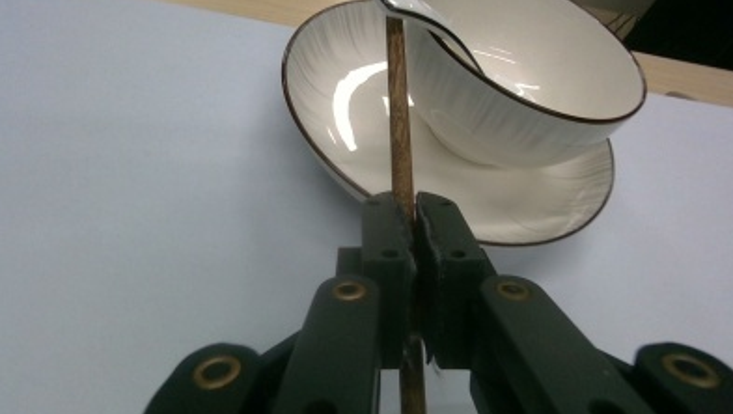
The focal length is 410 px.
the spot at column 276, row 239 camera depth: 17.3 centimeters
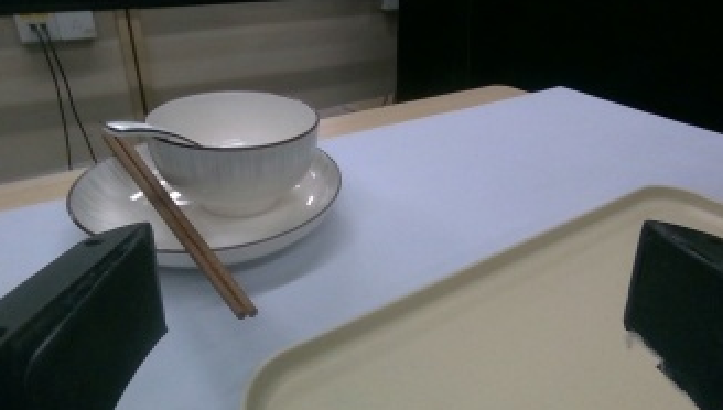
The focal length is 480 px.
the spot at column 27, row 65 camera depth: 113.1 centimeters
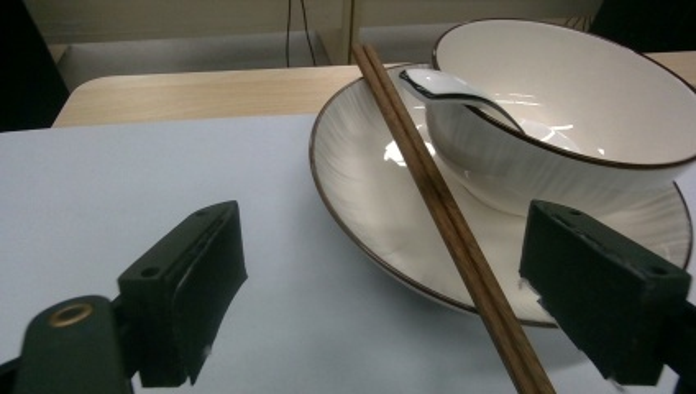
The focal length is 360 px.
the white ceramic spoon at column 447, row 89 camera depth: 11.3 centimeters
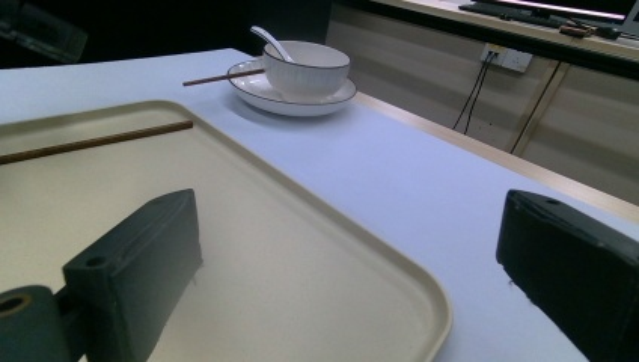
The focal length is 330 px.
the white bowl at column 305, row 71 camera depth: 37.9 centimeters
